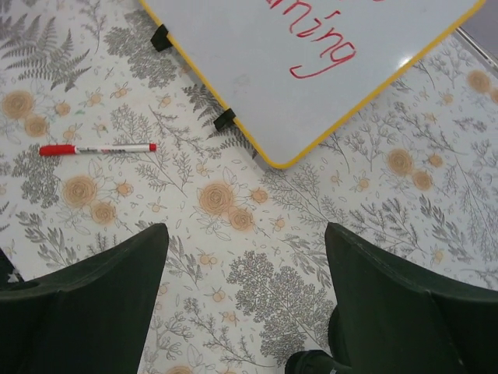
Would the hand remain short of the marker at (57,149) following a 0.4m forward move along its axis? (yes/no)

No.

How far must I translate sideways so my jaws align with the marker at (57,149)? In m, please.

left: 0.241

